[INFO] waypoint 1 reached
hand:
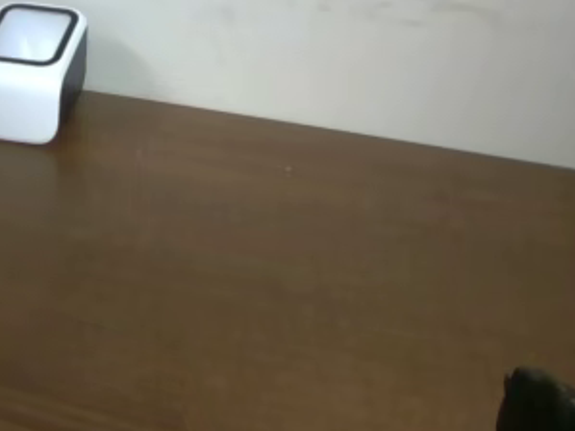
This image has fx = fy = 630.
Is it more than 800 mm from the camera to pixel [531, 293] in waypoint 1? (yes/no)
No.
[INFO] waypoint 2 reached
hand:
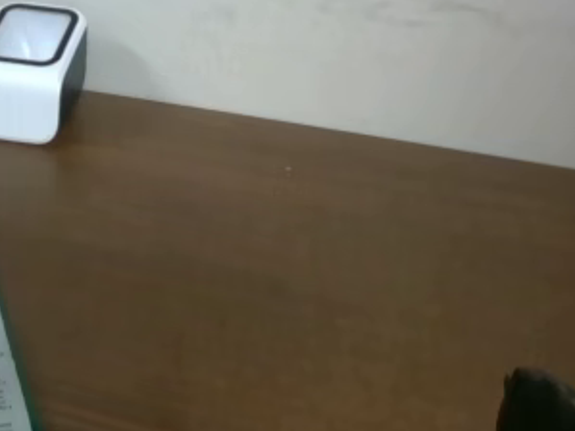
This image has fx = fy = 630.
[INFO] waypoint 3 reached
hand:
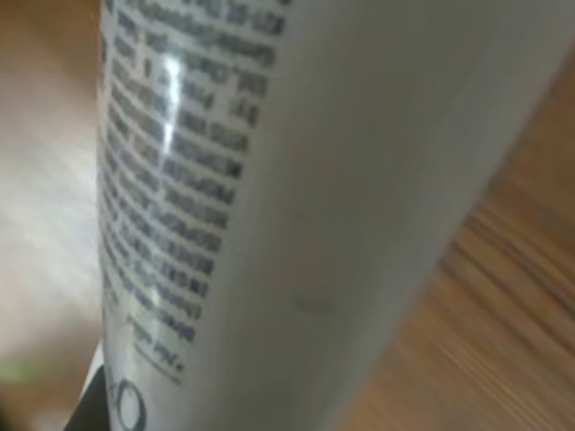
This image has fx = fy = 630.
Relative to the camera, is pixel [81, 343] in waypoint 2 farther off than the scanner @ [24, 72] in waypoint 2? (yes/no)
No.
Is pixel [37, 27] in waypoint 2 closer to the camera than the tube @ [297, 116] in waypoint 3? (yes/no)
No.
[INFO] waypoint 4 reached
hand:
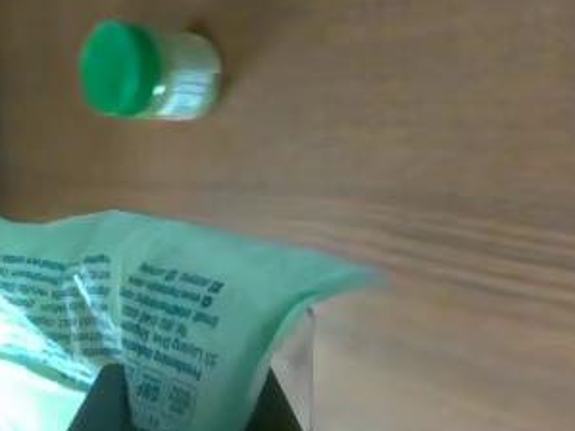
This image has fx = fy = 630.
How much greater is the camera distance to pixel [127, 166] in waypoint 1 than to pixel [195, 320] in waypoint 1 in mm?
141 mm.
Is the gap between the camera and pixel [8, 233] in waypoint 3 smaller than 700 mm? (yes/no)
Yes.
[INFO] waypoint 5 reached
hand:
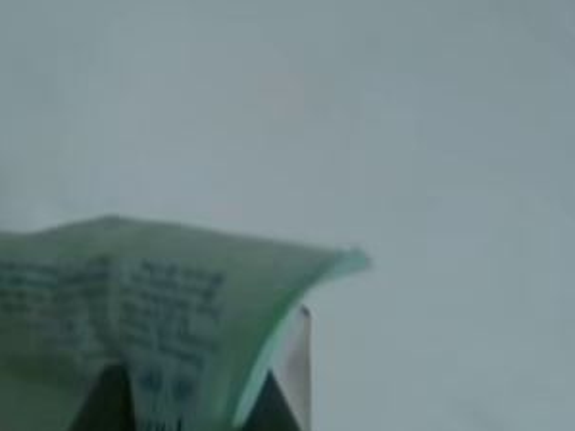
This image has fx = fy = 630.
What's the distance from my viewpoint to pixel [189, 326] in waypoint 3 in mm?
66 mm.
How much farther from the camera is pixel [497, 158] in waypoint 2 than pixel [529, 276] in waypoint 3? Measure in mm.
374 mm.
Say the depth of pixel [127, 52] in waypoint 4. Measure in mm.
401 mm.
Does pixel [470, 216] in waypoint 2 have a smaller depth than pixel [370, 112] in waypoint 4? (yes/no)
No.
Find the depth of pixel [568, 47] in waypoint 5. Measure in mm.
222 mm.
